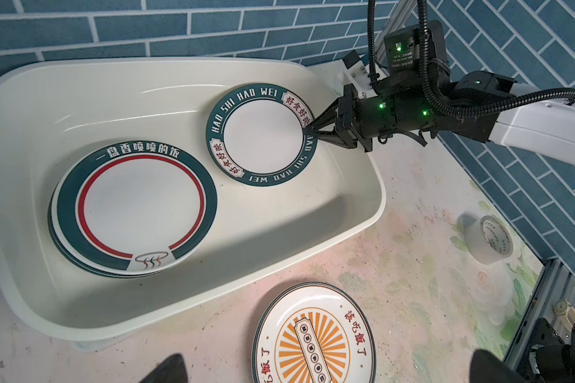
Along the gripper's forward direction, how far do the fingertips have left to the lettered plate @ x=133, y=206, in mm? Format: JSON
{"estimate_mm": 276}

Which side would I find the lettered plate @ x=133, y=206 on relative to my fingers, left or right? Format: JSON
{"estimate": "left"}

